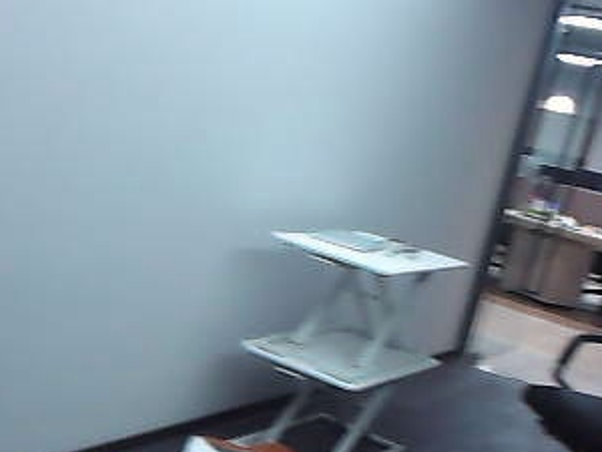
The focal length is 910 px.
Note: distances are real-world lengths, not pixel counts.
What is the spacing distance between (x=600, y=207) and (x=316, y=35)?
318.2cm

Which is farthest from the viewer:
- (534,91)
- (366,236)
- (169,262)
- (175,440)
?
(534,91)

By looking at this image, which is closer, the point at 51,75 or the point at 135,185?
the point at 51,75

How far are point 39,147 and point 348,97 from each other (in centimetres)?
136.8

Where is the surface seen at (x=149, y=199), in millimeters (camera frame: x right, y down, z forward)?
(-426, -72, 2594)

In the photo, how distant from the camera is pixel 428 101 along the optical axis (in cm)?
385.3

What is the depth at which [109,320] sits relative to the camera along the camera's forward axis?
2579 mm

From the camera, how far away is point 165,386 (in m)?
2.856

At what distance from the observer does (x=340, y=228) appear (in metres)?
3.499

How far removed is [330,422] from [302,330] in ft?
1.511

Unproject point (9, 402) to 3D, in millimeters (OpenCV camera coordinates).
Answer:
(-755, 457, 2342)

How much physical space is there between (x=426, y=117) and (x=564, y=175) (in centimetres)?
215.5

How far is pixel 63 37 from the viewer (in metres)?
2.224

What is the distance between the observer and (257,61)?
112.01 inches

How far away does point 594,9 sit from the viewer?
5.435m

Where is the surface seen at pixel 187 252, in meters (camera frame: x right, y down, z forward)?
(-0.345, 0.080, 2.782)

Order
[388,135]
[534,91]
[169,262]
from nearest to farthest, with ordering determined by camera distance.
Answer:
1. [169,262]
2. [388,135]
3. [534,91]

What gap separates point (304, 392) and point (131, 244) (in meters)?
0.999

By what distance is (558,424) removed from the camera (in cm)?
272.5

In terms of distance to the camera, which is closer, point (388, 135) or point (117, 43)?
point (117, 43)

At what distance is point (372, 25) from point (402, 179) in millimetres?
737

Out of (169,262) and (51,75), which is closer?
(51,75)

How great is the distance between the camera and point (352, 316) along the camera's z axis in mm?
3333
